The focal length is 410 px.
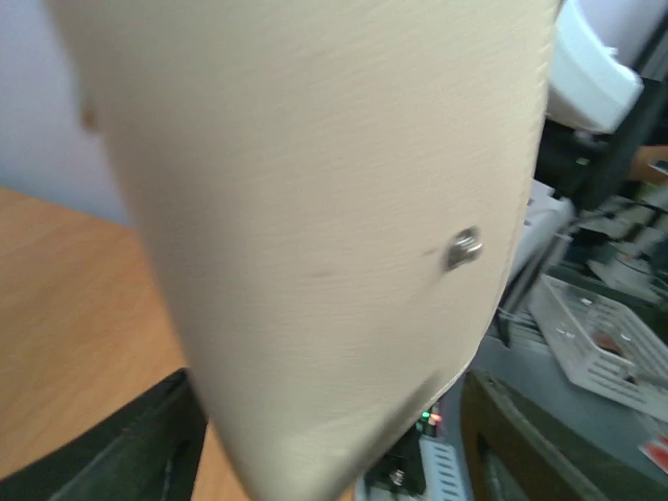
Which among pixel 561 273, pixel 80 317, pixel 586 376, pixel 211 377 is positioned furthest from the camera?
pixel 561 273

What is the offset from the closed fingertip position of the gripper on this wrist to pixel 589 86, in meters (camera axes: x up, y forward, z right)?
(0.159, 0.219, 0.200)

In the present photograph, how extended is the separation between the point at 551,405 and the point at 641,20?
1.909 ft

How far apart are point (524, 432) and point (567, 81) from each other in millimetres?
315

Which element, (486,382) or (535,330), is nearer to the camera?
(486,382)

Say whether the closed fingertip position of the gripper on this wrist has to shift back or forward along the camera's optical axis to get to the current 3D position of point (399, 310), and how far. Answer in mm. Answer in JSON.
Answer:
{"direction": "back", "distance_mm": 19}

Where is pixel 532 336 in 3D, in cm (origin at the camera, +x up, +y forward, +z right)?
(-17.9, 81.3, 40.5)

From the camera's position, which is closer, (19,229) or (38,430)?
(38,430)

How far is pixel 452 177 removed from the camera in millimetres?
72

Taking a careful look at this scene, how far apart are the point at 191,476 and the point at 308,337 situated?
0.140 ft

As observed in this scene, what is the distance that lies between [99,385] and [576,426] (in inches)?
25.88

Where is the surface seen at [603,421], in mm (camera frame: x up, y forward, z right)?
(-276, 644, 435)

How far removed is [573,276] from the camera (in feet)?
3.76

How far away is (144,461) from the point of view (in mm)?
64

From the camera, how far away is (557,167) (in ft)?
1.33

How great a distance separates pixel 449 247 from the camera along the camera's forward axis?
7.8 centimetres

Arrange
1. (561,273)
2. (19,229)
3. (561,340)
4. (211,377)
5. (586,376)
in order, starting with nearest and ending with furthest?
(211,377) < (19,229) < (586,376) < (561,340) < (561,273)

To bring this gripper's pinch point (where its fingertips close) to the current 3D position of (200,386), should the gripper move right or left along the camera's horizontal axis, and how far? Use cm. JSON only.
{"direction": "left", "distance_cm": 2.4}

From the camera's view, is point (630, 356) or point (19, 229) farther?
point (630, 356)

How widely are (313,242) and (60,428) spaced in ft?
1.45

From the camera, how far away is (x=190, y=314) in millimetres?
64

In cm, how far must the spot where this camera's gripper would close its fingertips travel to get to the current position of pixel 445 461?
46.7

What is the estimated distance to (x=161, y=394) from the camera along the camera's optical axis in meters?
0.08

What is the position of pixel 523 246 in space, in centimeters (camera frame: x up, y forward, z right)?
(0.1, 41.2, 19.5)

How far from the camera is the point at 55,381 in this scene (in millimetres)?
423

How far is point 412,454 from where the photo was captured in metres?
0.47

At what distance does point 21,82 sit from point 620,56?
3.068 ft
